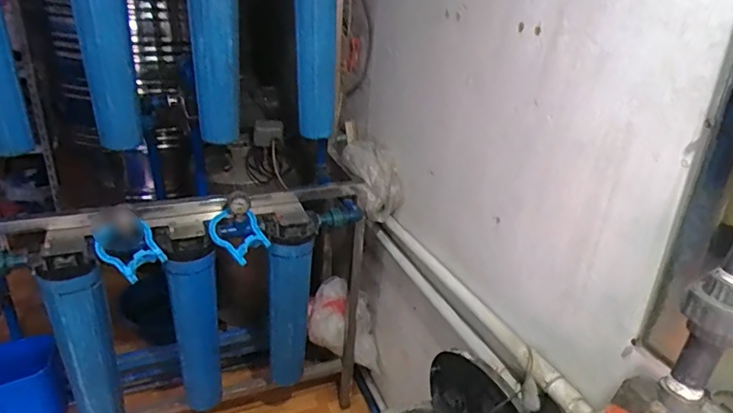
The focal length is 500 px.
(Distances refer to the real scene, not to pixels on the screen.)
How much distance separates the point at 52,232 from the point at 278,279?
1.791ft

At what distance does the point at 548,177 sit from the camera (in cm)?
91.0

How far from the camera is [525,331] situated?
3.257ft

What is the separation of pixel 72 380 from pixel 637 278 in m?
1.343

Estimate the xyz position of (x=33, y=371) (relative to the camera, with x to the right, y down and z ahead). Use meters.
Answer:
(-0.937, 0.464, 1.408)

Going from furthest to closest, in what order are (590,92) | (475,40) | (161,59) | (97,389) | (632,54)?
1. (161,59)
2. (97,389)
3. (475,40)
4. (590,92)
5. (632,54)

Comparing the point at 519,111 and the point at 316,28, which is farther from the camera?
the point at 316,28

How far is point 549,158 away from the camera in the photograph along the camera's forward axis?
90.0 cm

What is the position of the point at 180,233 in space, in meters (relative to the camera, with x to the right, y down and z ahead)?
(-0.467, 0.068, 1.263)

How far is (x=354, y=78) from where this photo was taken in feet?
5.775

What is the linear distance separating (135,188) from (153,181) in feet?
0.402

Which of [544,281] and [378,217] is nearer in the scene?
[544,281]

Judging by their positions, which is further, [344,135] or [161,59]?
[161,59]

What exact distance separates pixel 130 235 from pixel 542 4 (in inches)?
39.65

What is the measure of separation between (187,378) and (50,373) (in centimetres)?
39.4

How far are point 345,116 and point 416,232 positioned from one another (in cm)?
54.5

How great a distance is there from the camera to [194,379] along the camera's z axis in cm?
147.9

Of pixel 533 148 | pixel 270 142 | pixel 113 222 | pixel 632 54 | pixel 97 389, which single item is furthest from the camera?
pixel 270 142

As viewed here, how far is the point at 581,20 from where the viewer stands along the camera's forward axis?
78.7 cm

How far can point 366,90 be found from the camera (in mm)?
1726

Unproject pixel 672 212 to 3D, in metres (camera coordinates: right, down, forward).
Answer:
(0.416, 0.009, 0.681)

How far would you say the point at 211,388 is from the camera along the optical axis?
4.926 ft

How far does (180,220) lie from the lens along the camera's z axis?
127.4 cm
